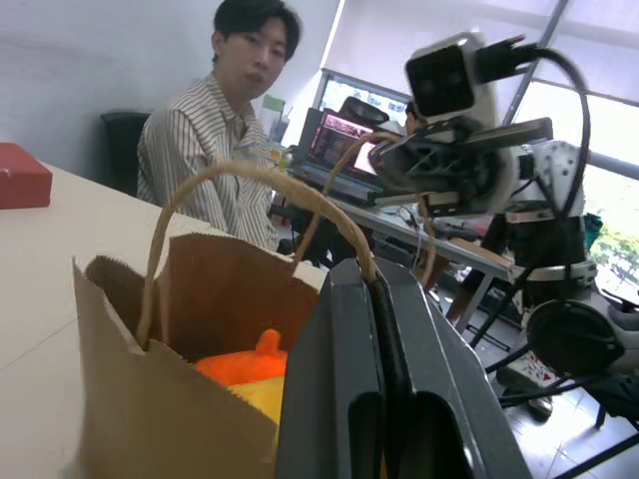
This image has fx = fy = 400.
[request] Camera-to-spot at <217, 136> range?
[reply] 1064 mm
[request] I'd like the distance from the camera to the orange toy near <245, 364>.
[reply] 272 mm
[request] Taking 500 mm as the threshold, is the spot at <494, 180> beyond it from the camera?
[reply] no
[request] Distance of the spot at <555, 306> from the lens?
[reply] 325 mm
